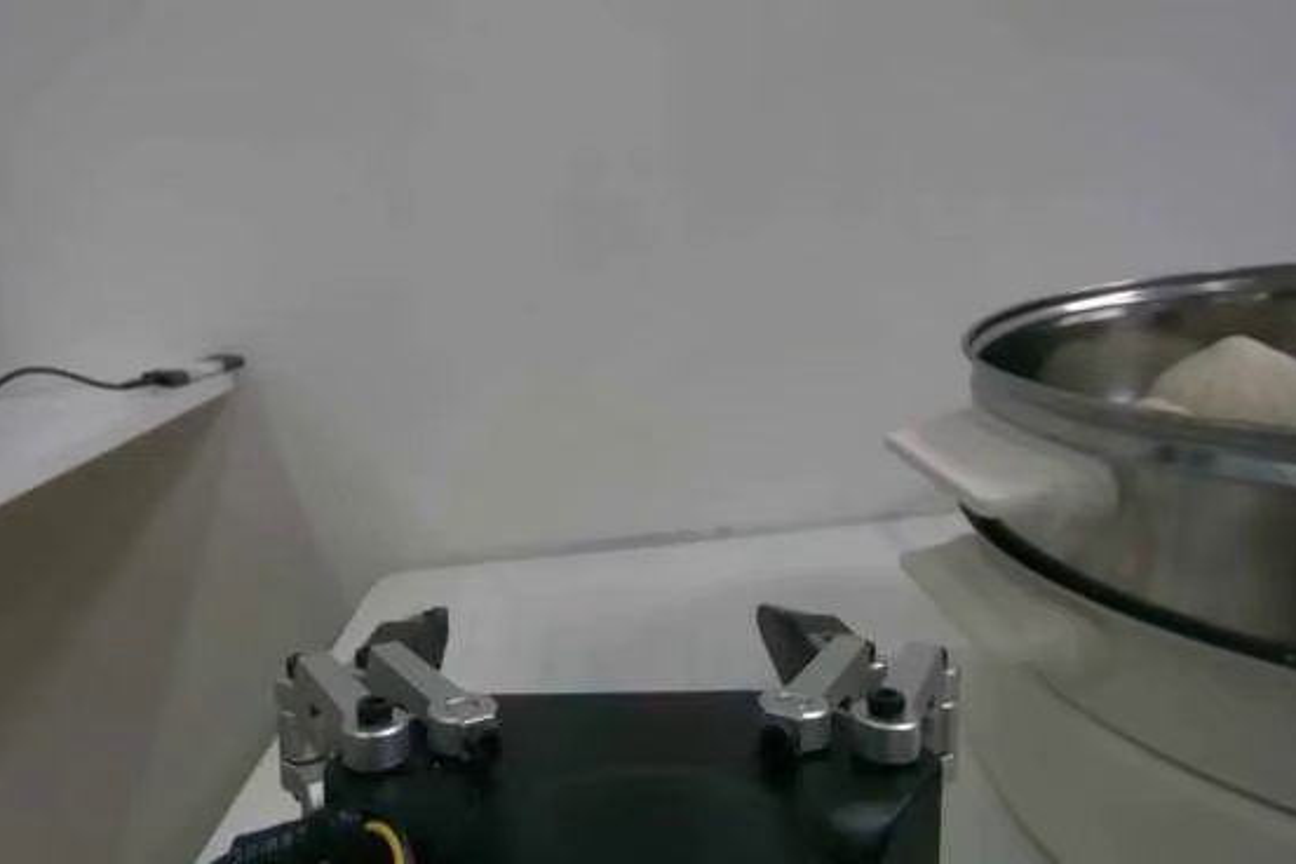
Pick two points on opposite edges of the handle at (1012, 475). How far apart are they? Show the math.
Real span ≈ 8.4 cm
Edge pixels: (901, 430), (1103, 513)
Span in pixels = √((1103 - 901)² + (513 - 430)²) = 218 px
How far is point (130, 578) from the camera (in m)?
0.76
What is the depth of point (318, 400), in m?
0.70
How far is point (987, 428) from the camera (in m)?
0.31
